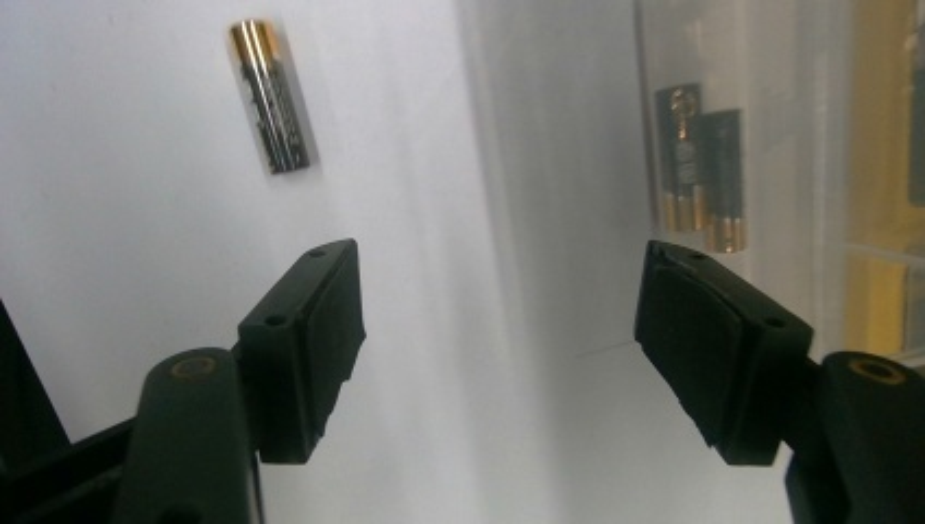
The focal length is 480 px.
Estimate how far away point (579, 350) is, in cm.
20.9
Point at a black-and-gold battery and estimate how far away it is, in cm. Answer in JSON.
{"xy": [251, 31], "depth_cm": 15.2}
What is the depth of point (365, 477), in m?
0.210
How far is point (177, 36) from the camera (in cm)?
16.0
